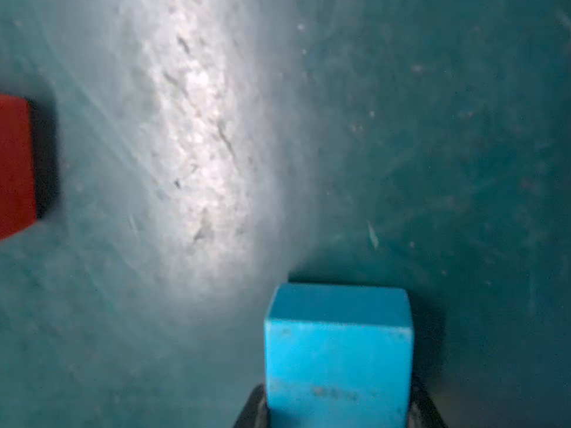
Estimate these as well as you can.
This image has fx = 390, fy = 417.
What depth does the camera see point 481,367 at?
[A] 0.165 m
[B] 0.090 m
B

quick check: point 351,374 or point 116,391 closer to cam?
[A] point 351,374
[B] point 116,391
A

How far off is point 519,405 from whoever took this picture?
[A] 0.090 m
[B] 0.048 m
A

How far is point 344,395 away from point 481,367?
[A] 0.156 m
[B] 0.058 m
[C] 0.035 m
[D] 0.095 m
C

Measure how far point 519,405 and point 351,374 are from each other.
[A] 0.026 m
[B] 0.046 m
B

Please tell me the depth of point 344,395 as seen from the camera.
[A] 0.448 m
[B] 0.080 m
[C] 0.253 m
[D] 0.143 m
B

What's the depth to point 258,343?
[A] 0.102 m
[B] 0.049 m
A

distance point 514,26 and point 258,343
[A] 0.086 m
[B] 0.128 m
A

